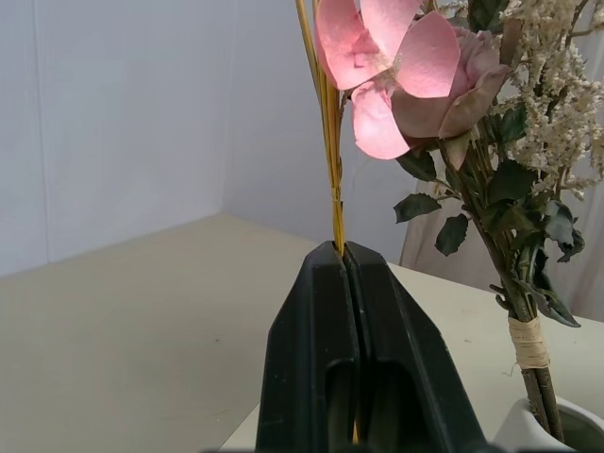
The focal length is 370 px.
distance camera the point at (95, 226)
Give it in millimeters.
Roughly 559 mm

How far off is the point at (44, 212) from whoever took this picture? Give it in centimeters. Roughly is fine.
Roughly 49 cm

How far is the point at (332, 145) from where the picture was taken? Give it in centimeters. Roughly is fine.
Roughly 10 cm

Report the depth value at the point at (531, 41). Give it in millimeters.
Roughly 118 mm

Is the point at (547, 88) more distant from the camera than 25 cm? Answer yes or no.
No

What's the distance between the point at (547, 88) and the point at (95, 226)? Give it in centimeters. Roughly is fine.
Roughly 59 cm

